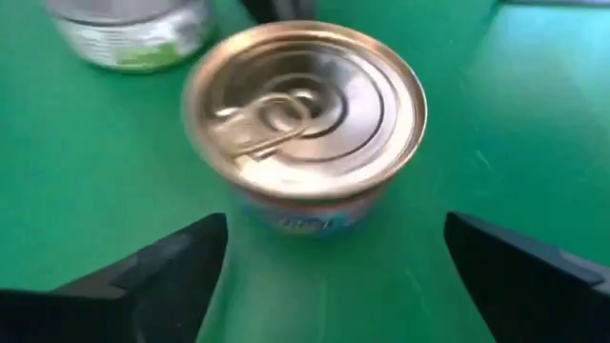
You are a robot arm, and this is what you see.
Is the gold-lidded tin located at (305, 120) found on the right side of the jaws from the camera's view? No
